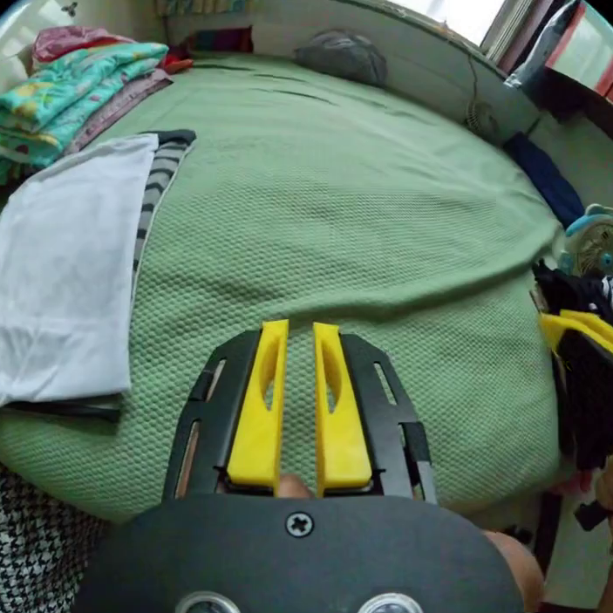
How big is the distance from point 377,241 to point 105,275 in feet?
1.078

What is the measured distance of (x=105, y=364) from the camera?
0.168 metres

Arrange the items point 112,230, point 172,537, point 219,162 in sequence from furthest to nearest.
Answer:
point 219,162
point 112,230
point 172,537

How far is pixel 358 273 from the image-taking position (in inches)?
11.37

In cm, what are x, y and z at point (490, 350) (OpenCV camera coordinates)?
(26.7, 5.5, 29.1)

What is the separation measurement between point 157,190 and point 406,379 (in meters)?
0.371

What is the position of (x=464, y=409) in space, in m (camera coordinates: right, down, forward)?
(0.193, 0.118, 0.242)

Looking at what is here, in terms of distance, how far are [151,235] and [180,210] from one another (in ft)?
0.158

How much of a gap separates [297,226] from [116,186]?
10.10 inches

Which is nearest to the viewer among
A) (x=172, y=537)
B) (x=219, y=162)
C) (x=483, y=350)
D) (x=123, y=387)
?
(x=172, y=537)

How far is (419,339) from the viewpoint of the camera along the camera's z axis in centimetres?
27.4

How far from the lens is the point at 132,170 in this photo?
0.885 feet

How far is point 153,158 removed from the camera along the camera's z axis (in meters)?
0.289

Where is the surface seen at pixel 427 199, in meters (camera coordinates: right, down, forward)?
(0.231, -0.212, 0.420)

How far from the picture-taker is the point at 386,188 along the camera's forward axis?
39.9 centimetres

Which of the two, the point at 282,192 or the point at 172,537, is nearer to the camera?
the point at 172,537

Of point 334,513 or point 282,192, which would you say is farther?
point 282,192

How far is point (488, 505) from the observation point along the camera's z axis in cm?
20.2

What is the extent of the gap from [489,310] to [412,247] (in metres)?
0.159

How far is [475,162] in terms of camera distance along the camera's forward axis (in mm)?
688

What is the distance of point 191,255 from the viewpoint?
24.6cm

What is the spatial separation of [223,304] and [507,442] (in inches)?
15.76

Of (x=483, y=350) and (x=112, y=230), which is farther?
(x=483, y=350)
